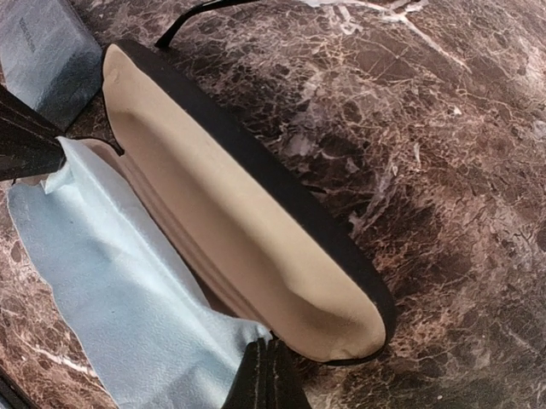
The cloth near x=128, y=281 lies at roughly 0.10 meters from the camera.
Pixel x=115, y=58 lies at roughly 0.10 meters from the camera.
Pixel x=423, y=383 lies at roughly 0.11 meters from the camera.
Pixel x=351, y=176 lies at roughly 0.12 meters from the camera.
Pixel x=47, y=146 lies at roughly 0.09 meters from the camera.
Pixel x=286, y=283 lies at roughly 0.10 meters from the camera.
